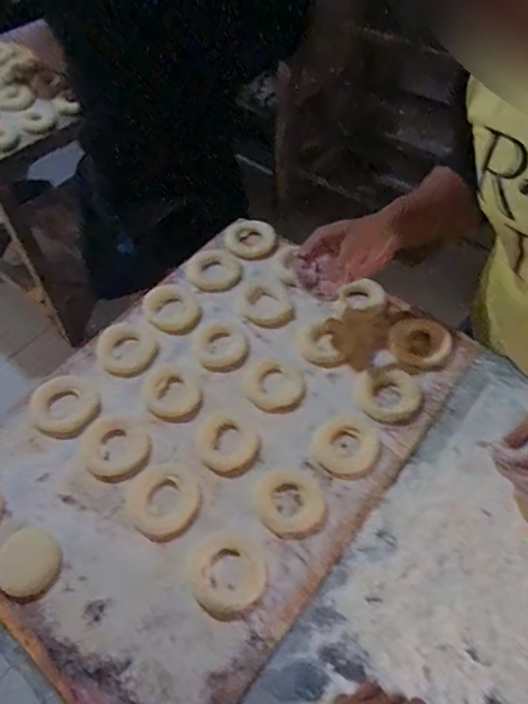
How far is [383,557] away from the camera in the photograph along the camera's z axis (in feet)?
1.78

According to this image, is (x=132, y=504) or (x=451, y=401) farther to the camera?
(x=451, y=401)

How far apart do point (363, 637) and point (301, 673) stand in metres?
0.07

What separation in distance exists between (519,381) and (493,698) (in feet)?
1.19

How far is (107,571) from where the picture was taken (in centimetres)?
53.2

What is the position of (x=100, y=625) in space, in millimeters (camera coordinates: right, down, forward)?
(-161, 269, 507)

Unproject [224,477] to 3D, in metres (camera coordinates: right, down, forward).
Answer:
(-0.045, 0.143, 0.588)

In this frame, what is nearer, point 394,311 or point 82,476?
point 82,476

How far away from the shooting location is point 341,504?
22.49 inches

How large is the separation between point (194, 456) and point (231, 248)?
346 millimetres

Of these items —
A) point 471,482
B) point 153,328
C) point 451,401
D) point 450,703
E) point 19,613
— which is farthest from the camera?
point 153,328

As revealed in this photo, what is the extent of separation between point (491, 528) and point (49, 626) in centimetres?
46.6

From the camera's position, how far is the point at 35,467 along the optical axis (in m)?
0.61

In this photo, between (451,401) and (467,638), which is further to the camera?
(451,401)

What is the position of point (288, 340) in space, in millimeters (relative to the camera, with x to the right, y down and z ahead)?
(34, -16, 693)

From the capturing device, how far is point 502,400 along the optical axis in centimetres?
64.8

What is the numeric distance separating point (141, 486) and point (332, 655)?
262 millimetres

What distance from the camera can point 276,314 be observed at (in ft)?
2.35

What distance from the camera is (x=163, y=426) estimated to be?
62.3cm

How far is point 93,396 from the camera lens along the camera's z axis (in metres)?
0.65

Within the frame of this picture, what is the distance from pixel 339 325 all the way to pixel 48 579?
0.46 m

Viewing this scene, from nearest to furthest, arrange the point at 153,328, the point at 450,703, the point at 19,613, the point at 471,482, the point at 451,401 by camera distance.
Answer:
1. the point at 450,703
2. the point at 19,613
3. the point at 471,482
4. the point at 451,401
5. the point at 153,328

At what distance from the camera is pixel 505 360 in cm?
68.9
